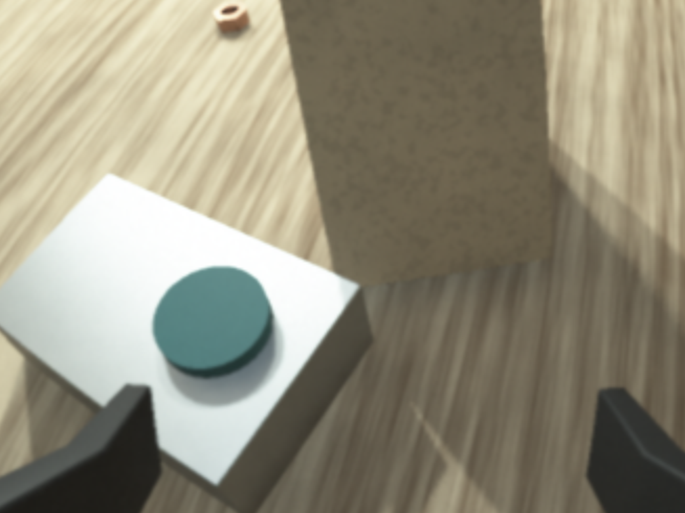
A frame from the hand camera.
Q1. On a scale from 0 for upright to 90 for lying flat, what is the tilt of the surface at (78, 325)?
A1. Approximately 90 deg

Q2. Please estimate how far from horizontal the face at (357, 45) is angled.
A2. Approximately 70 deg

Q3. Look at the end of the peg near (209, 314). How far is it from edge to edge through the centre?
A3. Approximately 40 mm

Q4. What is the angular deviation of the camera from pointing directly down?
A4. Approximately 39 deg

